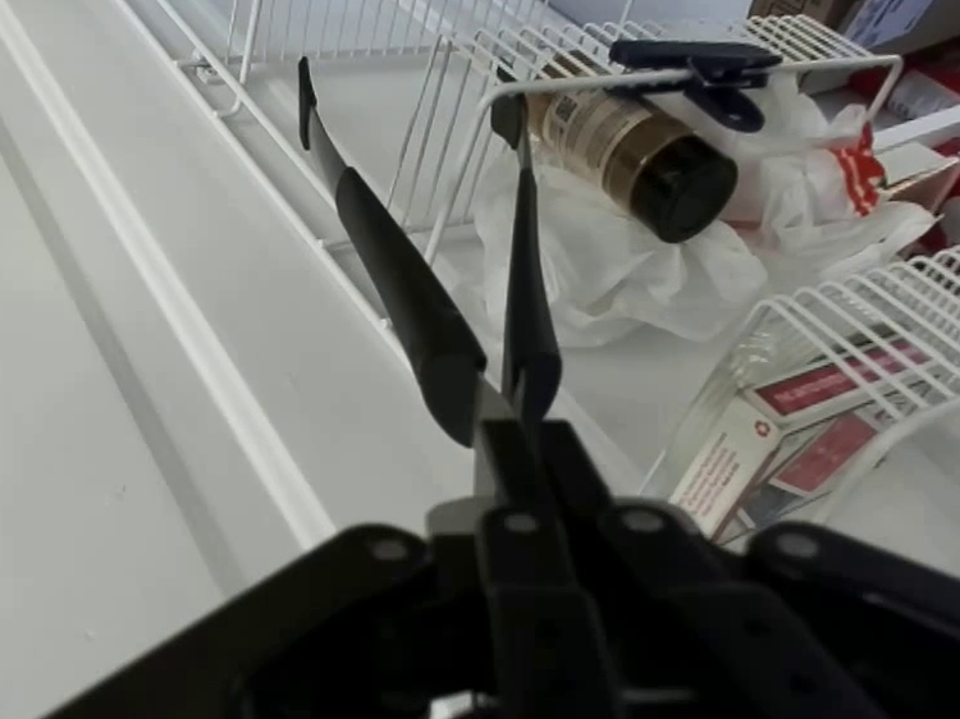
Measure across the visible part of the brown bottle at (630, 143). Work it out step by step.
True size: about 4.0 cm
Edge pixels: (599, 186), (656, 109)
Apparent size = sqrt((656 - 599)^2 + (186 - 109)^2) = 96 px
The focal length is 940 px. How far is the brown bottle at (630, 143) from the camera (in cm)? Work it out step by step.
Depth = focal length * true size / apparent size = 940 * 4.0 / 96 = 39.2 cm
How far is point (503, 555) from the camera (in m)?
0.119
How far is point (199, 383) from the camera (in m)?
0.394
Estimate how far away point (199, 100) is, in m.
0.553
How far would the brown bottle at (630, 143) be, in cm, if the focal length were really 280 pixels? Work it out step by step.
Depth = focal length * true size / apparent size = 280 * 4.0 / 96 = 11.7 cm
